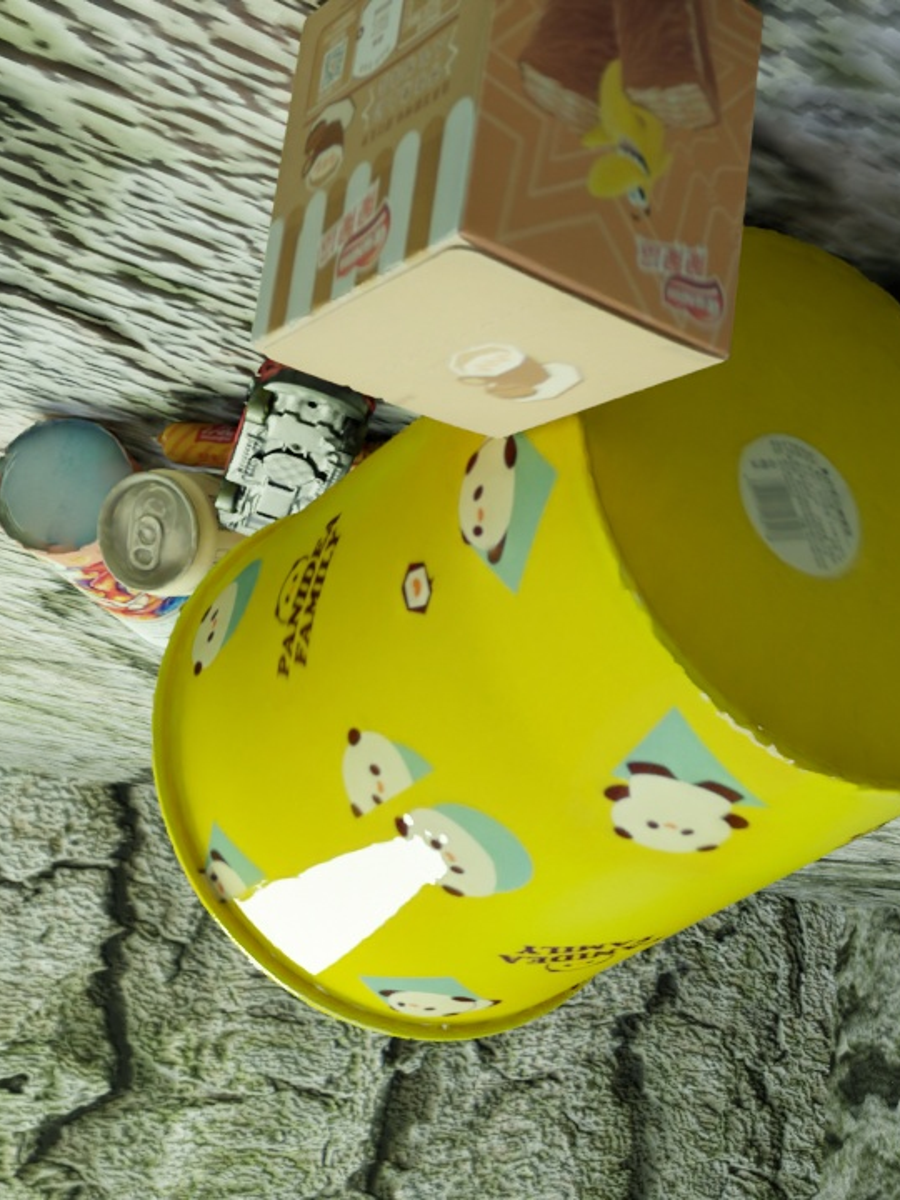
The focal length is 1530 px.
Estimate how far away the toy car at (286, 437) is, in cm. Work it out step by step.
Endpoints: (301, 372), (248, 534)
Actual span ~ 7.3 cm
Span in pixels = sqrt((301 - 248)**2 + (534 - 372)**2) = 170 px
Depth = focal length * actual span / span in pixels = 1530 * 7.3 / 170 = 65.7 cm
